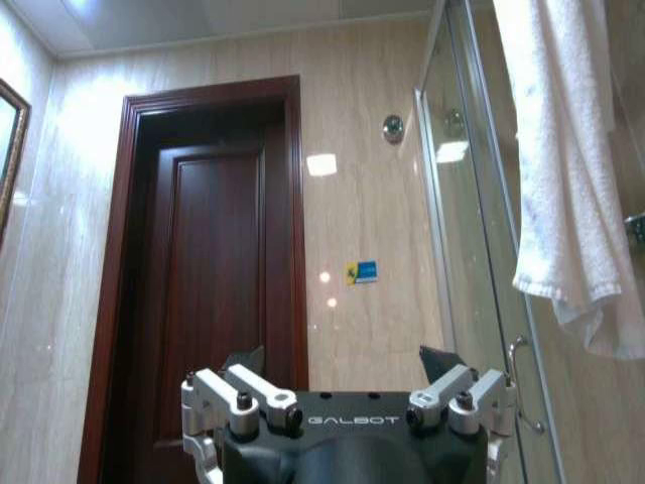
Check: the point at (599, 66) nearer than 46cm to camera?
no
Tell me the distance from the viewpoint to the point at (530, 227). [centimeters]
56.3cm
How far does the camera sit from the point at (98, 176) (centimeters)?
135.1cm
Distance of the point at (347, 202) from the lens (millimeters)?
1285mm
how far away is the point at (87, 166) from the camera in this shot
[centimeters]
136.4cm
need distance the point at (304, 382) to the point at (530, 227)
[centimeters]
79.4cm
